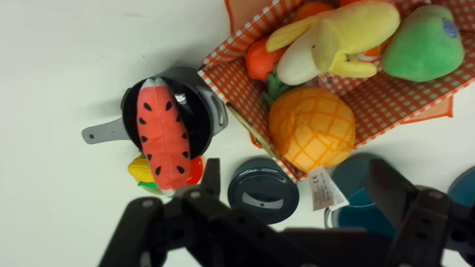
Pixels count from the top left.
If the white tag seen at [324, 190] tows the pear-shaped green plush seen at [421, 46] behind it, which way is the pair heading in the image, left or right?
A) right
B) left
B
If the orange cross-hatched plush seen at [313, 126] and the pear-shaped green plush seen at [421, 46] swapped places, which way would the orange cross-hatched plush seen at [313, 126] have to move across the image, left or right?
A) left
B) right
B
